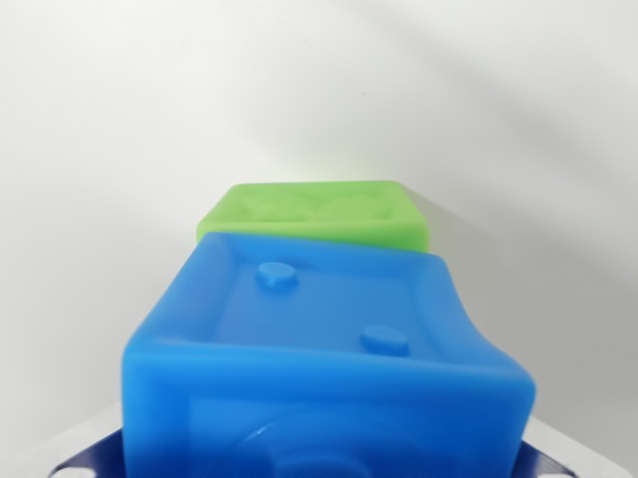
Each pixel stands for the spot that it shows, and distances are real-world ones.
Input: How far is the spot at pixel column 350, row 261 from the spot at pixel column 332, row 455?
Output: 1.7 inches
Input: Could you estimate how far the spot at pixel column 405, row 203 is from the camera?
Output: 5.4 inches
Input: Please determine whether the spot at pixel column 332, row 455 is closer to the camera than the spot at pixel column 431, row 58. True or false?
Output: True
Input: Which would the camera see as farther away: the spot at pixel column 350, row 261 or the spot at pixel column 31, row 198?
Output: The spot at pixel column 31, row 198
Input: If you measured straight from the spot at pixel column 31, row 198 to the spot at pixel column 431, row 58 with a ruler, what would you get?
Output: 5.2 inches
